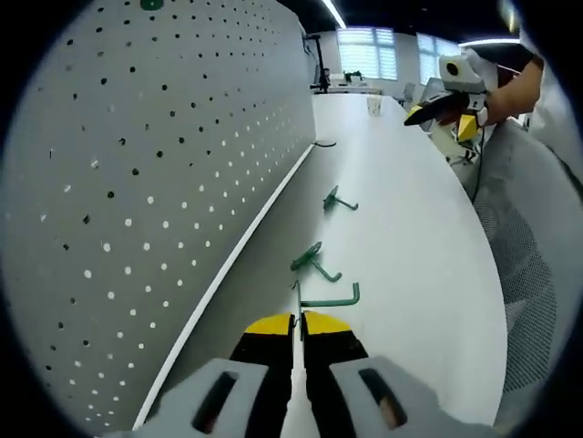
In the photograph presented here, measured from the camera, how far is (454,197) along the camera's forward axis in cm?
25.1

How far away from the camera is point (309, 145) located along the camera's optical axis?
0.448m

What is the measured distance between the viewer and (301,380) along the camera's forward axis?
0.122m

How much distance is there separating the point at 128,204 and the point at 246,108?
0.178 meters

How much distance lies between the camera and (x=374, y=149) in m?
0.418

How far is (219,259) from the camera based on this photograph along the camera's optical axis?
0.208 meters

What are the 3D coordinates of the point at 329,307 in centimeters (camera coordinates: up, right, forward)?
(-8.1, 3.4, 17.1)

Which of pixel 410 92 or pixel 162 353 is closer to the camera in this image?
pixel 162 353

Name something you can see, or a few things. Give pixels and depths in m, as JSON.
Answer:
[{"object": "green hook", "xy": [332, 302], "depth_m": 0.174}, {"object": "worktop", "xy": [419, 237], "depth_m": 0.209}]

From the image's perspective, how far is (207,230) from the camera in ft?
0.606

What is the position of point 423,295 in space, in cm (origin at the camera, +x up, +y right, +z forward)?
(-7.4, 13.3, 15.5)

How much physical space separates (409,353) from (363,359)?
12.0 cm

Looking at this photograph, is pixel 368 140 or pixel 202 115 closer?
pixel 202 115

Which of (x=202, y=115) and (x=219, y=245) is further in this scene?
(x=219, y=245)

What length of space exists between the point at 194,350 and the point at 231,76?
0.301 m

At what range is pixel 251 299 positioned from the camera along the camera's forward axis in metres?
0.188

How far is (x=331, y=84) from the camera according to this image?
311.5cm

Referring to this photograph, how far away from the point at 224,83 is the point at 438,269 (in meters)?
0.317
